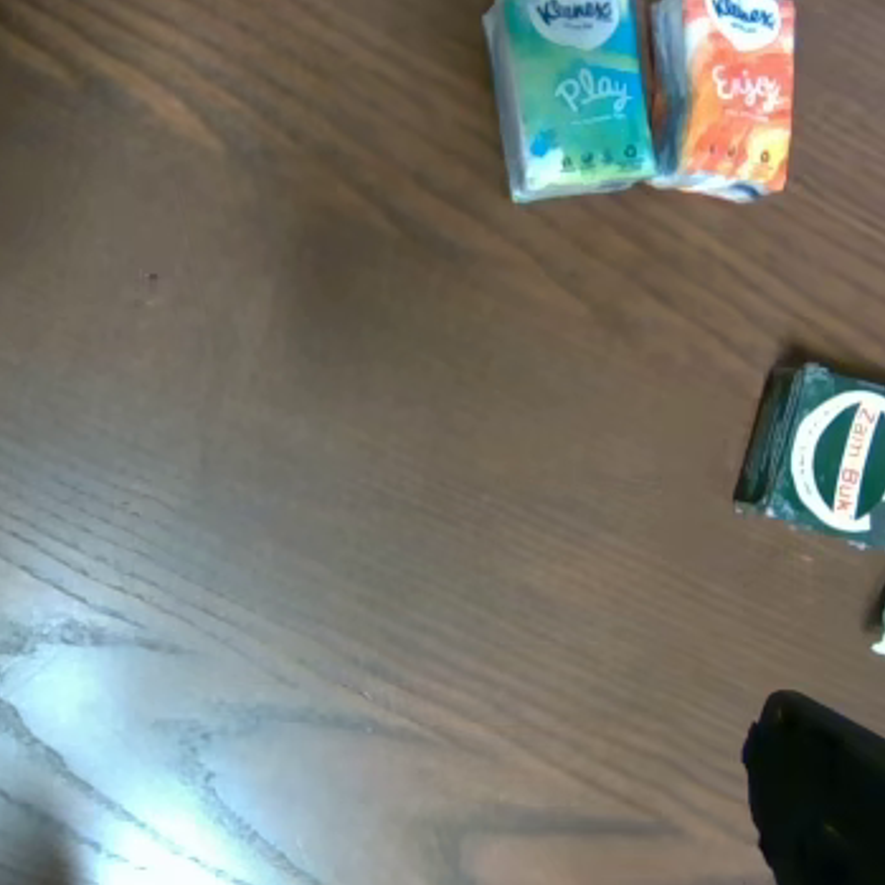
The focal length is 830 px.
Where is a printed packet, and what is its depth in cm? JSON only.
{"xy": [723, 31], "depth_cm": 30.2}
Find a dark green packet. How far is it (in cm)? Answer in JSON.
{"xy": [835, 460], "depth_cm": 32.4}
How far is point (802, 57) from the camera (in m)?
0.343
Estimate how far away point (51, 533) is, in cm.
31.4
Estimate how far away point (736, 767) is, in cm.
34.9
